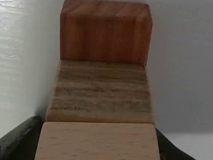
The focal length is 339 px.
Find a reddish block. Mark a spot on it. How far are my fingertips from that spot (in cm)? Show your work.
Where the fingertips would meet: at (87, 126), depth ≈ 14.9 cm
Reddish block: at (105, 31), depth ≈ 10.8 cm
Ahead = object depth - fingertip depth = 10.8 - 14.9 = -4.1 cm
Right of the fingertips ≈ 0.7 cm
Down from the fingertips ≈ -3.5 cm
Total distance = √(ahead² + right² + down²) = √((-4.1)² + 0.7² + (-3.5)²) = 5.4 cm
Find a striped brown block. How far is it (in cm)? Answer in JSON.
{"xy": [100, 91], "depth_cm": 10.0}
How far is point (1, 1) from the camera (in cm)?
11.8
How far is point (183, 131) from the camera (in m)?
0.15
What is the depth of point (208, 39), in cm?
12.4
